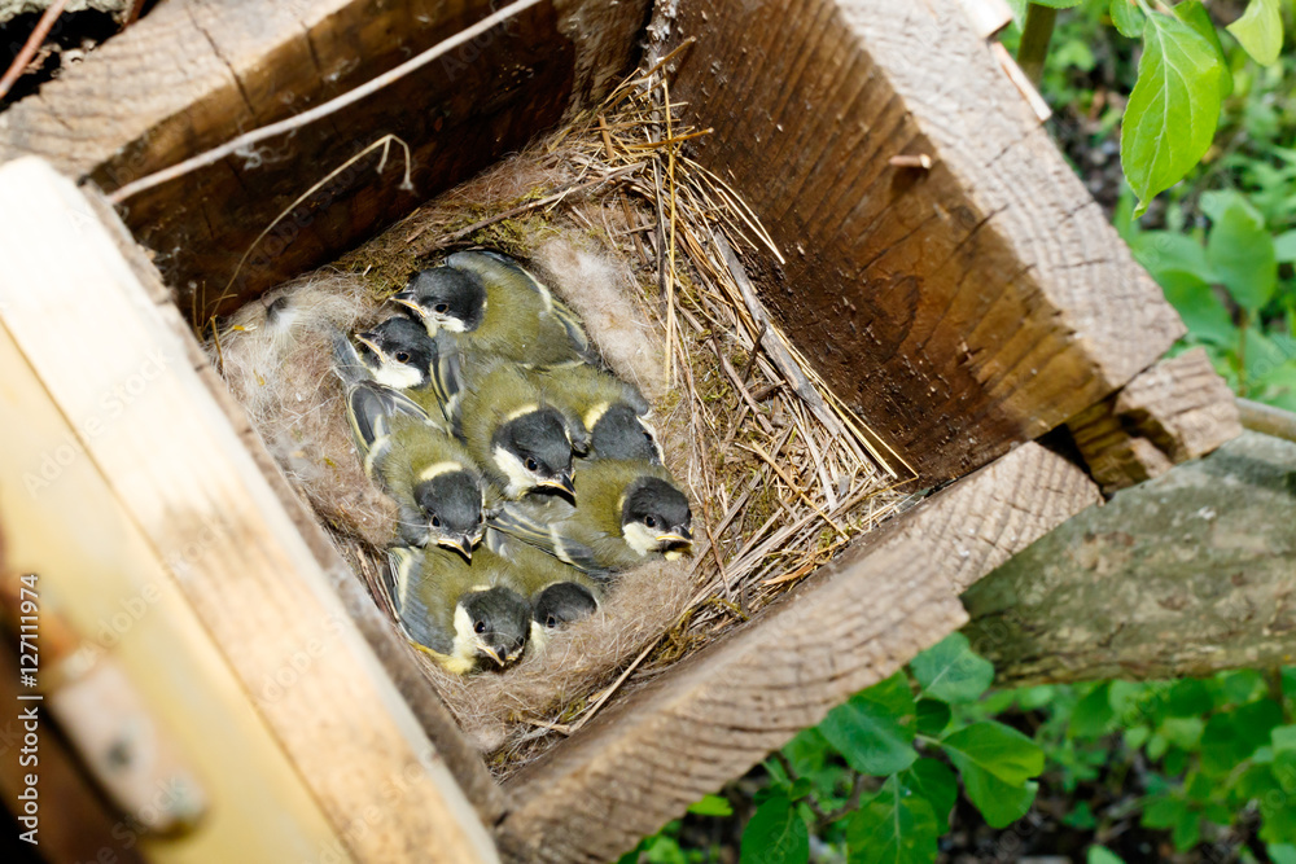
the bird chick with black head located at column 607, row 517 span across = 3.6 cm
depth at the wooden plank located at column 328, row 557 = 20.3 cm
